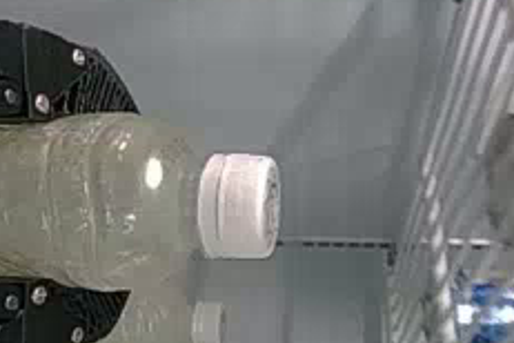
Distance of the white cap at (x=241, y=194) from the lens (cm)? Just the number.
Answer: 13.9
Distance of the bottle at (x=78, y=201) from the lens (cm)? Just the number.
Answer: 13.1
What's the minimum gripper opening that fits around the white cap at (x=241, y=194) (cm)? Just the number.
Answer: 2.5
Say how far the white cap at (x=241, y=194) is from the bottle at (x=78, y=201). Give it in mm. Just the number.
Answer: 44
